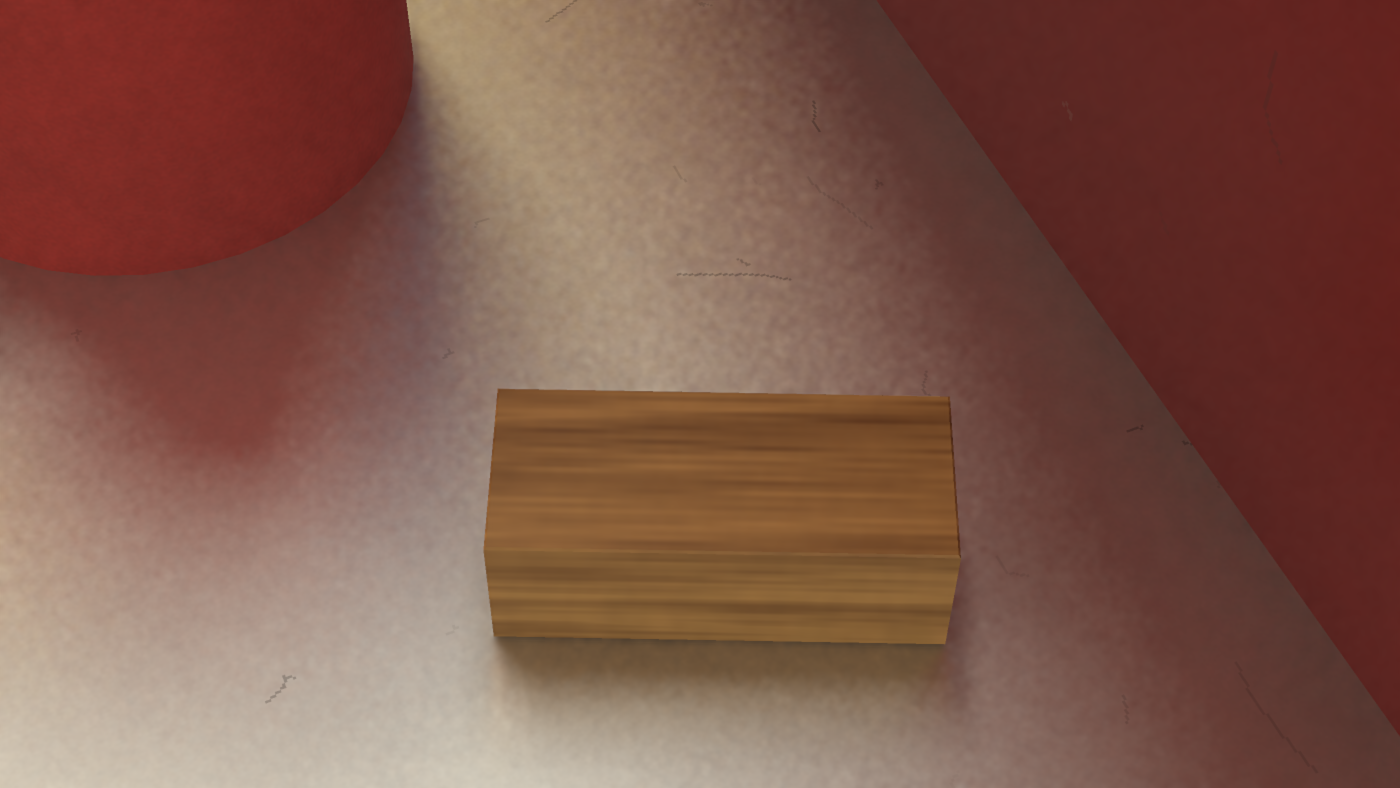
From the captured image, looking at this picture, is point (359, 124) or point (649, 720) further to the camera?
point (359, 124)

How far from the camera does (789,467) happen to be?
292 mm

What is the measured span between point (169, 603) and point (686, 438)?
0.244 ft

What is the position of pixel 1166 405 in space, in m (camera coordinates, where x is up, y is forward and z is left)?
(-0.002, 0.326, -0.068)

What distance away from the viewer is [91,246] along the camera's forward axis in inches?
13.16

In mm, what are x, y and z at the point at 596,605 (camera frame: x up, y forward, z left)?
(-28, 294, 14)

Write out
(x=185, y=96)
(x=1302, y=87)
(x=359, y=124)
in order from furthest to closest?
(x=359, y=124), (x=185, y=96), (x=1302, y=87)

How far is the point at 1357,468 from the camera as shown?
282mm

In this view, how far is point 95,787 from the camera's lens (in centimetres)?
28.7

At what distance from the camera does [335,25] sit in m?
0.326

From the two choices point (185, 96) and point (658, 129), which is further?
point (658, 129)

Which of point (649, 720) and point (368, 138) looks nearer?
point (649, 720)

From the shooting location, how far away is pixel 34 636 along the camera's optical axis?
0.300 m

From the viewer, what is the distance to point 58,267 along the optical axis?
339 millimetres

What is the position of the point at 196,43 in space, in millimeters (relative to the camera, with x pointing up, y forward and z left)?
(48, 308, 69)

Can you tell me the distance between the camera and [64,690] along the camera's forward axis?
0.969ft

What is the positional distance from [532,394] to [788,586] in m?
0.043

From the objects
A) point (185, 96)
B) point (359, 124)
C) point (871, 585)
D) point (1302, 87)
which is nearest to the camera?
point (1302, 87)

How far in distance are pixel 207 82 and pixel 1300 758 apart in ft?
0.574

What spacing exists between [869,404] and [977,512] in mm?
27

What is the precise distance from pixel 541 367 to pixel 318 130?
0.163ft

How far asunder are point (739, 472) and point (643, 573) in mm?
18

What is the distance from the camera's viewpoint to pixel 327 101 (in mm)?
334
